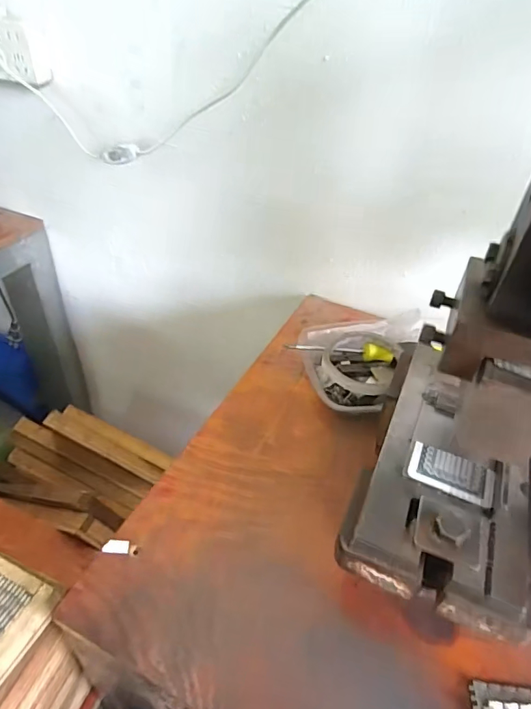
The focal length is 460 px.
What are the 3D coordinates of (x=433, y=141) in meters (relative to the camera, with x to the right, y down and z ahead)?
(0.187, -0.237, 0.509)

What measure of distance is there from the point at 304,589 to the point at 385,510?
4.14 inches

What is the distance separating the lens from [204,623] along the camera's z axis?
331 millimetres

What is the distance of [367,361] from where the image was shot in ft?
1.745

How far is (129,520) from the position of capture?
38.7 cm

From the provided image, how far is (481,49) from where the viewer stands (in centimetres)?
43.6

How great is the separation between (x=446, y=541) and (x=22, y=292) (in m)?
0.869

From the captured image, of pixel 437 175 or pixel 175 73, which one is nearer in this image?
pixel 437 175

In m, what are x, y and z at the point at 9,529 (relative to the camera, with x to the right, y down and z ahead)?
(-0.341, 0.233, 0.609)

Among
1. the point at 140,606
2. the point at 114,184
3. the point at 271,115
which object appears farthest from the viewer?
the point at 114,184

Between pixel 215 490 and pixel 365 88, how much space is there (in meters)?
0.457

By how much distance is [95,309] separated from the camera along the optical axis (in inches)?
36.15

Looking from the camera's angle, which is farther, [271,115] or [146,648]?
[271,115]

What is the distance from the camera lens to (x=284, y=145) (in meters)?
0.593

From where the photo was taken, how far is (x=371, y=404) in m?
0.477

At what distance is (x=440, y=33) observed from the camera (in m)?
0.441

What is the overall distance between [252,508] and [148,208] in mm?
548

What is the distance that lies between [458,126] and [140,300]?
59.4cm

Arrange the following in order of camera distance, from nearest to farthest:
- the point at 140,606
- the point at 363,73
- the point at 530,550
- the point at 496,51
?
the point at 530,550 → the point at 140,606 → the point at 496,51 → the point at 363,73

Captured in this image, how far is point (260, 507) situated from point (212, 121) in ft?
1.601

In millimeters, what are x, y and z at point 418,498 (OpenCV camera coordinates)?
(103, 97, 308)

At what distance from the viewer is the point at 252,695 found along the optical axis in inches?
12.06

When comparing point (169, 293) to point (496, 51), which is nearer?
point (496, 51)
